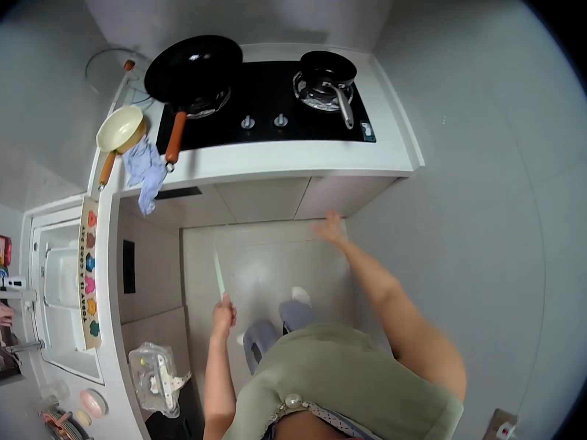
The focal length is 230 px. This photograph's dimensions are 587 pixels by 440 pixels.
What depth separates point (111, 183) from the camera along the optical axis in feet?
1.819

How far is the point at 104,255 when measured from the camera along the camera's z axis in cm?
49.3

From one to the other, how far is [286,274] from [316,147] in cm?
81.1

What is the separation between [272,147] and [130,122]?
520mm

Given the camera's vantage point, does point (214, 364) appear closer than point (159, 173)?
Yes

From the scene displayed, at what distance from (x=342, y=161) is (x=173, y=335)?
1.041m

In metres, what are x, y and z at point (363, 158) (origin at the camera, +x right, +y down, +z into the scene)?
(0.223, -0.195, 0.670)

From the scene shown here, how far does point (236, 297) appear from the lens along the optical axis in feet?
3.831

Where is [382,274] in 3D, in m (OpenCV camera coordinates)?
(0.195, 0.113, 0.450)

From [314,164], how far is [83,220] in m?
0.722

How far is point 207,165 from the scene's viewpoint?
0.601 metres

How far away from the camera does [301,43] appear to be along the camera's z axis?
2.268ft

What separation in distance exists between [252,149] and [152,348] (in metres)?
0.700

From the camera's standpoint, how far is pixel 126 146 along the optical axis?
542 mm

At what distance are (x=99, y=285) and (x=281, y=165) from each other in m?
0.667

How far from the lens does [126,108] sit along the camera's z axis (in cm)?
55.1

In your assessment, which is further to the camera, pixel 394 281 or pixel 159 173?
pixel 159 173

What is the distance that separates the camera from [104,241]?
504 millimetres

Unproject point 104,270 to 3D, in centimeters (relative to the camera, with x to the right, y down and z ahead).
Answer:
(-55.6, 14.1, 48.1)

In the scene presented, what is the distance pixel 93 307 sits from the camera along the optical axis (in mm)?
435
